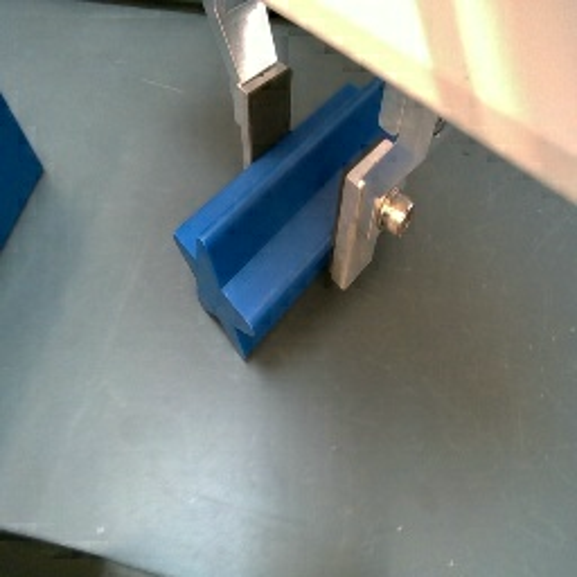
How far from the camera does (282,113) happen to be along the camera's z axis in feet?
0.454

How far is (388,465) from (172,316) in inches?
3.65

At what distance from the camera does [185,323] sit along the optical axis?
0.472 ft

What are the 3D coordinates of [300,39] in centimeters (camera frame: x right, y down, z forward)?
(1.3, -12.8, 23.7)

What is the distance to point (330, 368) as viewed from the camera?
0.135 meters

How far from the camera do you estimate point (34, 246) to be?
16.2 centimetres

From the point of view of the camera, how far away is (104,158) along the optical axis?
0.616 ft

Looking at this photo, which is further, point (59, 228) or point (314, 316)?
point (59, 228)

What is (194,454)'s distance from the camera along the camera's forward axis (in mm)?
121

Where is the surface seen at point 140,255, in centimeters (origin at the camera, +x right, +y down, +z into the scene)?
(-6.4, -1.2, 15.9)

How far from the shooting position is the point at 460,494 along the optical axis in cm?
11.5

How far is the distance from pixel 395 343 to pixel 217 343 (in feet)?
0.230

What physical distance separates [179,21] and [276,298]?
212 mm

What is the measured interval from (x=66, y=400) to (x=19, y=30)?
0.754 feet

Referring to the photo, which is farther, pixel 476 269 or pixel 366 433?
pixel 476 269

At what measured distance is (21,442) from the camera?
0.124m

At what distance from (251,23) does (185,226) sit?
5.7 cm

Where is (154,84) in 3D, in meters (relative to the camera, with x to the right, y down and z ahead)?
(-0.079, -0.096, 0.217)

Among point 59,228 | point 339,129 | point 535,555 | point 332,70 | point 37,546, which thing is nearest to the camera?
point 37,546

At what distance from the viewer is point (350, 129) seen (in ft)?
0.467

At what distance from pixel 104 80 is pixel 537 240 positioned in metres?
0.250

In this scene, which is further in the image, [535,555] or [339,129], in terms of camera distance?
[339,129]

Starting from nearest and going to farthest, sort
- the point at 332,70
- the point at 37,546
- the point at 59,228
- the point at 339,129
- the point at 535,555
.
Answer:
the point at 37,546
the point at 535,555
the point at 339,129
the point at 59,228
the point at 332,70
